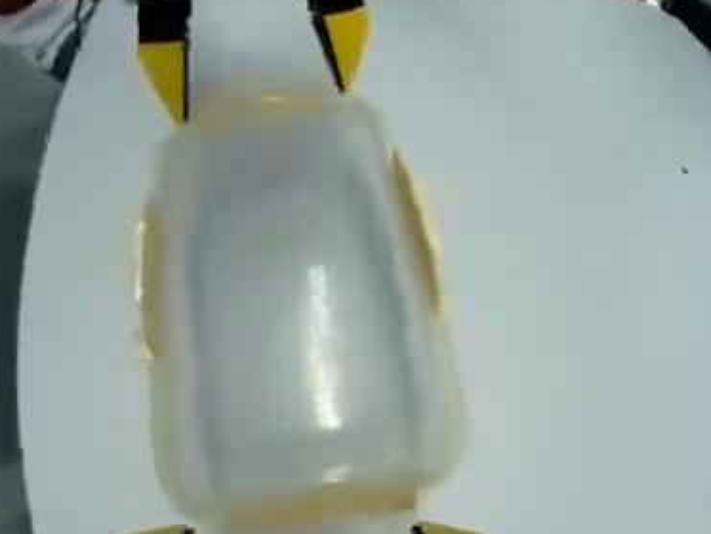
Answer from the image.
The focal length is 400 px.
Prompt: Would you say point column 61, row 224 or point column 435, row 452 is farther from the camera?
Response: Point column 61, row 224 lies farther out.

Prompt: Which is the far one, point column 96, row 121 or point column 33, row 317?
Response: Point column 96, row 121 is more distant.

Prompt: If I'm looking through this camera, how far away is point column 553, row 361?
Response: Point column 553, row 361 sits about 215 mm away.

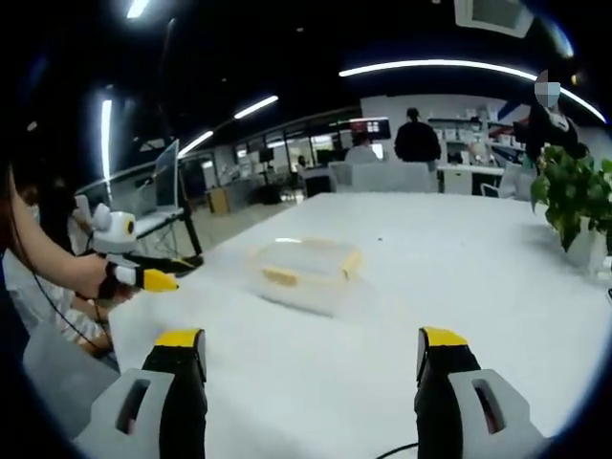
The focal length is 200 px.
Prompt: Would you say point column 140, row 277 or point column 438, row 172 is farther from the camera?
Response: Point column 438, row 172 lies farther out.

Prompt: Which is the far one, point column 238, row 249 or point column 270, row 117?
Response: Point column 270, row 117 is more distant.

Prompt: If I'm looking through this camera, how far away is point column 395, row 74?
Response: Point column 395, row 74 sits about 3279 mm away.

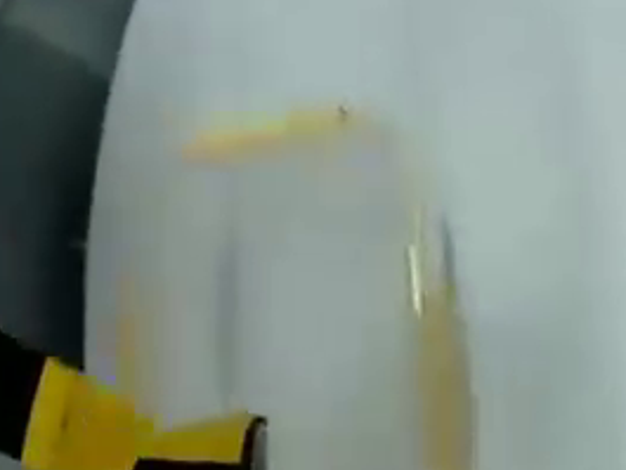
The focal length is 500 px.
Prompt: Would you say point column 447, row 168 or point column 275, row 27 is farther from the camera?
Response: Point column 275, row 27 lies farther out.

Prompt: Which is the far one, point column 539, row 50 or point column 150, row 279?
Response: Point column 150, row 279 is more distant.

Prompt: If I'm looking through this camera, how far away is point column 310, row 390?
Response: Point column 310, row 390 sits about 223 mm away.

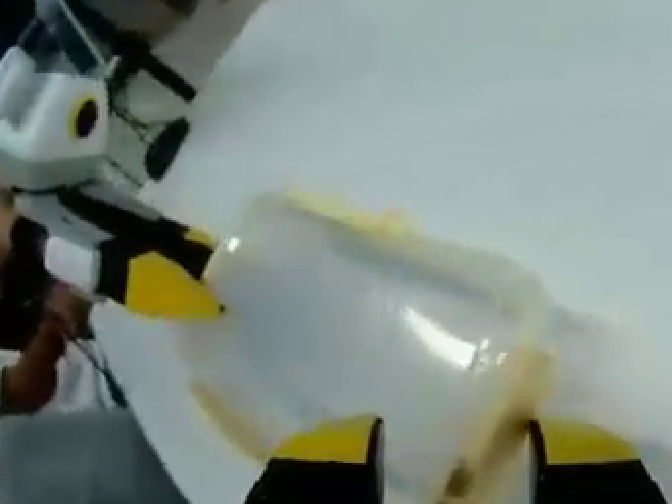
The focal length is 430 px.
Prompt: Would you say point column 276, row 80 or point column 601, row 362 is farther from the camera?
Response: Point column 276, row 80 lies farther out.

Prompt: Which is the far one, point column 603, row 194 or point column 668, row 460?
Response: Point column 603, row 194 is more distant.

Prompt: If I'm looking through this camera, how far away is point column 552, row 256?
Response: Point column 552, row 256 sits about 190 mm away.

